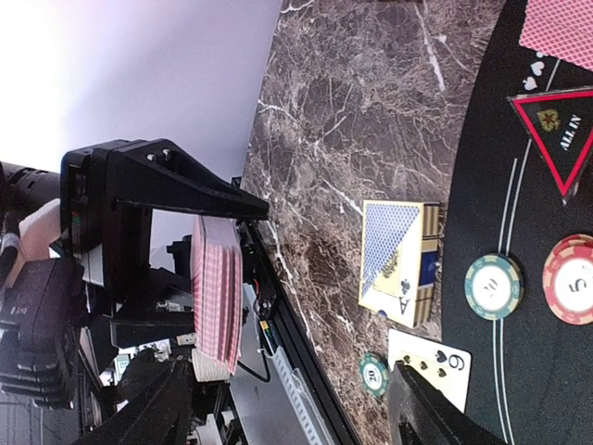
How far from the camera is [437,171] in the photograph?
209 millimetres

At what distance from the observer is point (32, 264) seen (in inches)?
3.62

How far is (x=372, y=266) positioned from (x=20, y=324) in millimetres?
232

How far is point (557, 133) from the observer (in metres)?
0.116

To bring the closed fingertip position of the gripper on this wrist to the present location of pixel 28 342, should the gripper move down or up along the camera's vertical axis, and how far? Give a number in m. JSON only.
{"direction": "up", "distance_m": 0.019}

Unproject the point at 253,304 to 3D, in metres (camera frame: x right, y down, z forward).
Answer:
(-0.062, 0.145, 0.552)

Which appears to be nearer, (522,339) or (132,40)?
(522,339)

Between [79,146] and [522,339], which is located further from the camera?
[79,146]

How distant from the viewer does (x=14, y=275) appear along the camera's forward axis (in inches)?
3.18

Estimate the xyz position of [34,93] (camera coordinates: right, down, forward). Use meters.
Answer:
(-0.446, -0.228, 0.403)

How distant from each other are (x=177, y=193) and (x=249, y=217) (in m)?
0.037

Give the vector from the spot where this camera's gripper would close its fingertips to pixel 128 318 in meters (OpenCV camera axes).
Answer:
(-0.086, 0.000, 0.058)

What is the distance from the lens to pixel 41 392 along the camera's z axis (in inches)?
2.63

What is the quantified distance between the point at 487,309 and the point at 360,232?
14.8 cm

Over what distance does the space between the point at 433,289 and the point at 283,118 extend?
0.321 meters

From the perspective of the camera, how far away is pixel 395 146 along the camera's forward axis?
0.246 m

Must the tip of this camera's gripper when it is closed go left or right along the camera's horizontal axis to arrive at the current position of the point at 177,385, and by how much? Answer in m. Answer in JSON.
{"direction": "left", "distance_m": 0.035}

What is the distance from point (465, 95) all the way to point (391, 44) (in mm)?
95

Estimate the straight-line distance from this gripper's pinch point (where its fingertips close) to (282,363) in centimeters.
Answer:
39.4

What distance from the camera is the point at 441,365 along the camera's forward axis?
0.655ft

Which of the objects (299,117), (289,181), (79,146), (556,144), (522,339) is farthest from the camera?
(79,146)

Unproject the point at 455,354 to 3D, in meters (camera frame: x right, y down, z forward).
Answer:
(0.117, 0.092, 0.188)

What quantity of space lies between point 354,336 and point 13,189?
0.310 metres

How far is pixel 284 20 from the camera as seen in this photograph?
1.387 feet

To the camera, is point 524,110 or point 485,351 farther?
point 485,351

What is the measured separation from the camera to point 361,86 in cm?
27.9

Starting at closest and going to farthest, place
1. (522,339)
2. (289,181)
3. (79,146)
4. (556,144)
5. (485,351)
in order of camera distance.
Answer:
(556,144), (522,339), (485,351), (289,181), (79,146)
